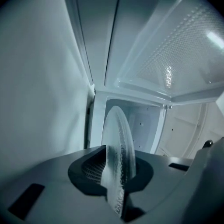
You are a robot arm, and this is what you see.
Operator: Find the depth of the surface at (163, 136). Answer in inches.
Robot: I'd estimate 7.3 in.
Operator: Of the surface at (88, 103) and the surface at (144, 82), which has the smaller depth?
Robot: The surface at (144, 82), I think.
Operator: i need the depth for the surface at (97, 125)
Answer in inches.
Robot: The camera is 6.0 in from the surface at (97, 125).
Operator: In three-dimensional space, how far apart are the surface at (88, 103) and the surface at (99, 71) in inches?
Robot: Roughly 4.2 in in a straight line.
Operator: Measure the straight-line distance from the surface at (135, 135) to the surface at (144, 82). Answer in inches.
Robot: I get 12.2 in.
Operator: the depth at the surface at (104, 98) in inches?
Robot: The surface at (104, 98) sits about 5.9 in away.
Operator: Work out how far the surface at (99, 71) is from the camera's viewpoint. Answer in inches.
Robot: 3.0 in.
